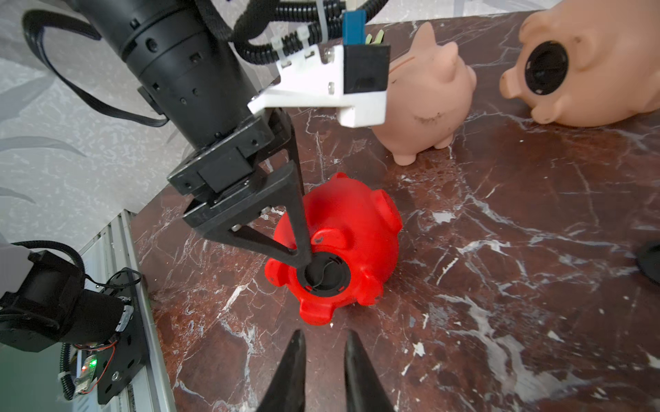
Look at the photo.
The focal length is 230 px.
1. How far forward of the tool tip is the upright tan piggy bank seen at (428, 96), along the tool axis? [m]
0.194 meters from the fingertips.
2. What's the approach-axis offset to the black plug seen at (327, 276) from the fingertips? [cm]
I'd say 8.5 centimeters.
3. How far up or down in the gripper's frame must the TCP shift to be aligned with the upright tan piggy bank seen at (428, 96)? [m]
Shift 0.077 meters up.
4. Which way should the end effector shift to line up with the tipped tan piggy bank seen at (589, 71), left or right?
From what I can see, right.
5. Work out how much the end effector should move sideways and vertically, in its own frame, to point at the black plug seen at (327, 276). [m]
Shift 0.002 meters right and 0.045 meters down.
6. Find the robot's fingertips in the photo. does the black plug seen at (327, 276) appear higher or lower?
In the photo, the black plug seen at (327, 276) appears higher than the robot's fingertips.
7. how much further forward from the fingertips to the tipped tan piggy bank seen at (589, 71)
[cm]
Something like 15.5 centimeters.
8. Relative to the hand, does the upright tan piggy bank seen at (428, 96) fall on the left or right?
I'm going with right.
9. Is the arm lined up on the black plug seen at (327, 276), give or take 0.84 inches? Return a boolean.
False
